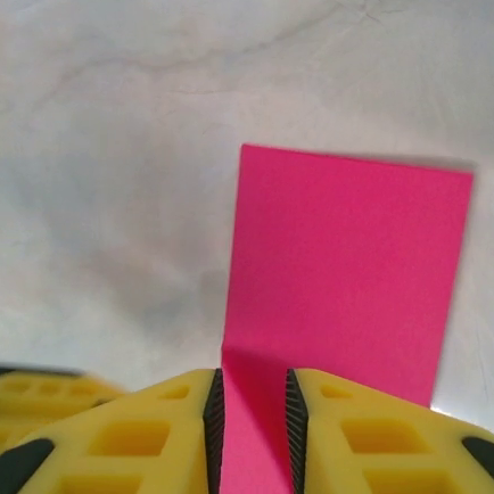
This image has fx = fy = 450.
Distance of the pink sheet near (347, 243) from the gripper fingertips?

Approx. 9.5 cm

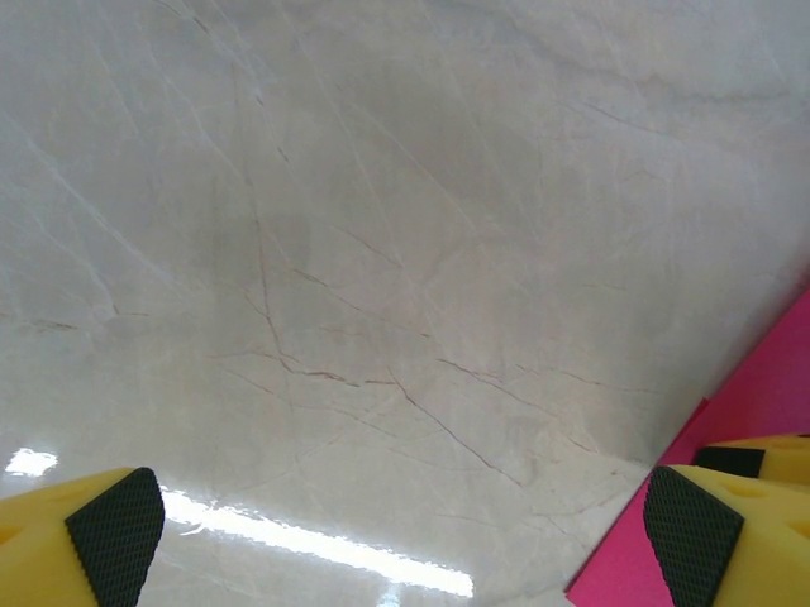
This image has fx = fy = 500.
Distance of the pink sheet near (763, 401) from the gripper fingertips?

Approx. 18.1 cm

